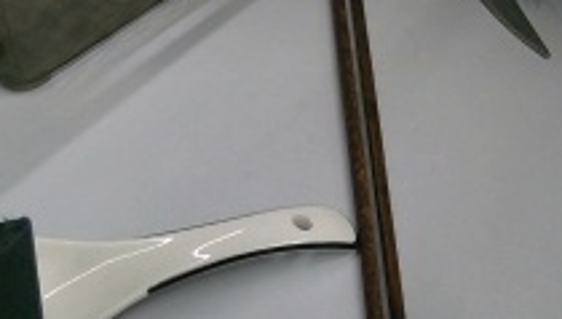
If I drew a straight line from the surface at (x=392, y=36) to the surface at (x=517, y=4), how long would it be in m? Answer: 0.083
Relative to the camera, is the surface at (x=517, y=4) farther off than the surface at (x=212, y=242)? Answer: Yes
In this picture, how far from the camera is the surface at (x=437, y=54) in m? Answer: 0.272
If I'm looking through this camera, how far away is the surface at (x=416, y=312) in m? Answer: 0.172
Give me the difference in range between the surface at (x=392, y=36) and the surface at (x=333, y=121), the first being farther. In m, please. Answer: 0.049
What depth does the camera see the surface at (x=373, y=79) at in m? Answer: 0.250
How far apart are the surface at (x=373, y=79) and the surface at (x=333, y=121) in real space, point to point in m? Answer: 0.033
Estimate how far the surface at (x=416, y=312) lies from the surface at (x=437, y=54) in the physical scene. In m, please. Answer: 0.140
